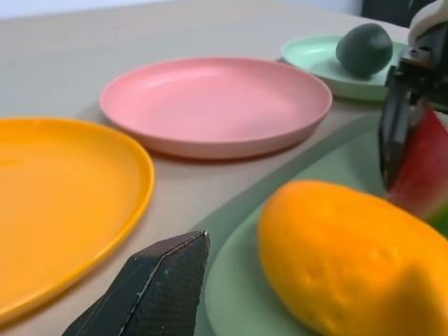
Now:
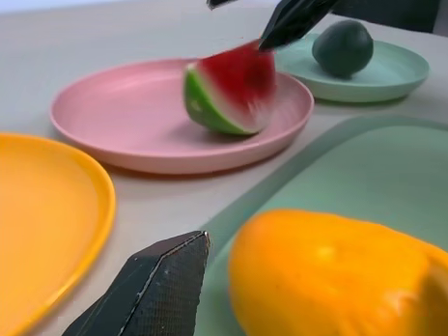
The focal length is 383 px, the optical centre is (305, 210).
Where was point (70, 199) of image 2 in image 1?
[117, 175]
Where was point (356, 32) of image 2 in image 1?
[377, 35]
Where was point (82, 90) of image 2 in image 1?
[127, 83]
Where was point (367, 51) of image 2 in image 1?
[387, 53]
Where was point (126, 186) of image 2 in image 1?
[165, 168]
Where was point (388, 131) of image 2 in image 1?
hidden
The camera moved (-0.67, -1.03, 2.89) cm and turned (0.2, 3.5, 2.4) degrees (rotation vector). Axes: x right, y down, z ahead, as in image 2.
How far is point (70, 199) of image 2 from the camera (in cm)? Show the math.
Same point in image 1: (117, 175)
Lens distortion: too large to triangulate
Depth by eye ≈ 21.0 cm
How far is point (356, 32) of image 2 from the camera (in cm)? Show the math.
Same point in image 1: (377, 35)
Lens distortion: small
Corrected for the turn = (377, 35) rotated by (-0.2, -3.5, -2.4) degrees = (346, 36)
Disparity in x = 346 - 356 = -10 px
Pixels from centre = 346 - 305 = 41 px
Depth = (focal length * move right - pixels from centre * move ahead) / disparity = (383 * (-0.67) - 41 * 2.89) / (-10) = (-256.61 - 118.49) / (-10) = -375.1 / (-10) = 37.5 cm
